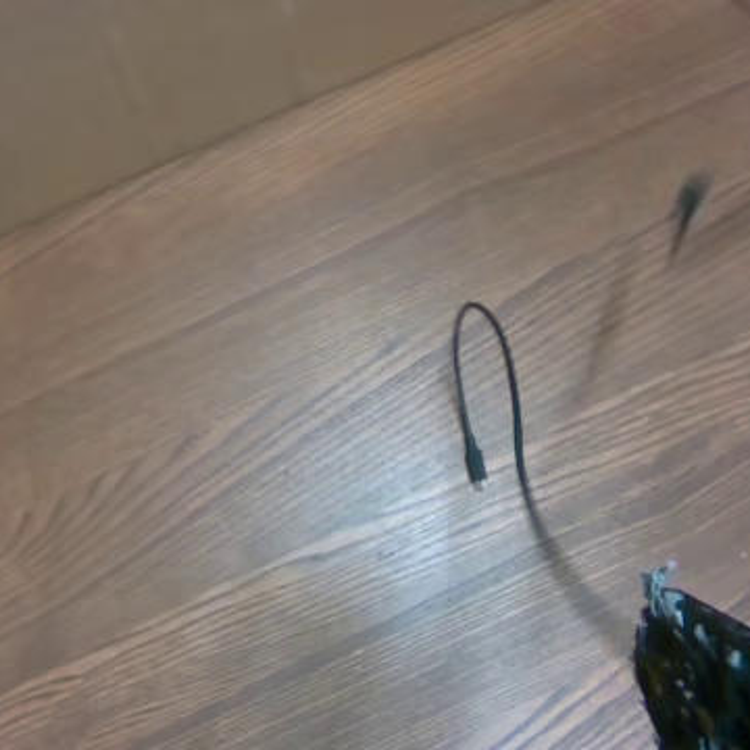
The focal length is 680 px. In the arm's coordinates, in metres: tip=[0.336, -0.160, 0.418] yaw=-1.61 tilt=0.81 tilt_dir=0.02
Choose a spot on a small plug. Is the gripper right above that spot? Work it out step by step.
Small plug: at (473, 459)
Spot straight below the gripper: (349, 621)
Error right in the picture ~ 0.097 m
Error up in the picture ~ 0.119 m
Picture right, in the arm's axes = (cos(yaw), sin(yaw)) = (cos(-1.61), sin(-1.61)) = (-0.039, -0.999)
Picture up, in the arm's axes = (-sin(yaw), cos(yaw)) = (0.999, -0.039)
Move = error right * picture right + error up * picture up = 0.097 * (-0.039, -0.999) + 0.119 * (0.999, -0.039) = (0.115, -0.102) m
Goal = tip + move = (0.336, -0.160) + (0.115, -0.102) = (0.451, -0.262) m
Length of the move = sqrt(0.115**2 + (-0.102)**2) = 0.154 m
Lined up (within 0.02 m)? 0.154 >= 0.02, so no
